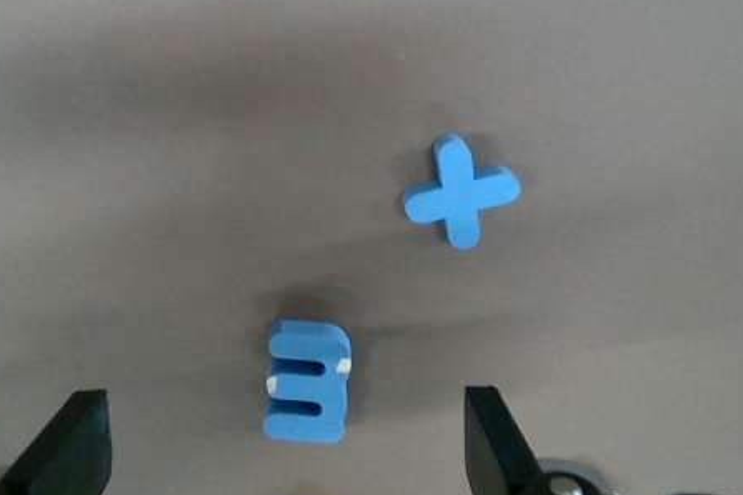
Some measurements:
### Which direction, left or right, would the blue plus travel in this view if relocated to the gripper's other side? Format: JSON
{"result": "left"}

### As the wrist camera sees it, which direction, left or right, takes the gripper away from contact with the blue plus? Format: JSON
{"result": "left"}

